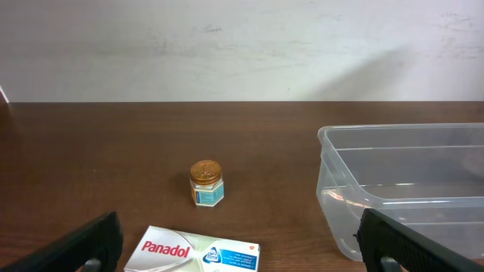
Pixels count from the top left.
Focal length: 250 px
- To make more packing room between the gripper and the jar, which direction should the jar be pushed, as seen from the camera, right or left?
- left
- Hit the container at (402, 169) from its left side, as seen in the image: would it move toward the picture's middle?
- no
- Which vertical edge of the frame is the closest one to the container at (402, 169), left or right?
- right
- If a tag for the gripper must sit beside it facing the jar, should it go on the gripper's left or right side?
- left
